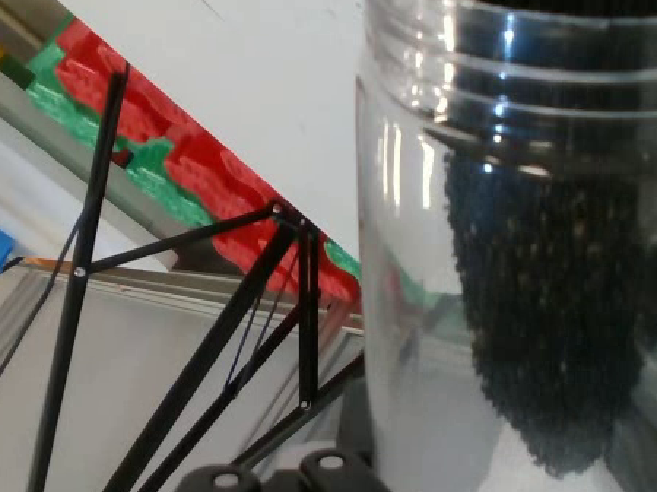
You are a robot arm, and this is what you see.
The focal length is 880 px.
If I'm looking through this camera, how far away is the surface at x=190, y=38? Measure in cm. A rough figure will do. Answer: 56 centimetres.
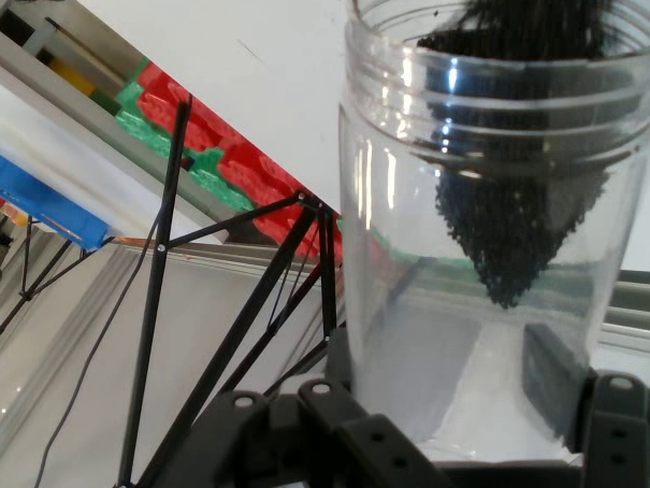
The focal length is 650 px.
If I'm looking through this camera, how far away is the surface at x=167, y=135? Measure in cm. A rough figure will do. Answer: 105 centimetres.
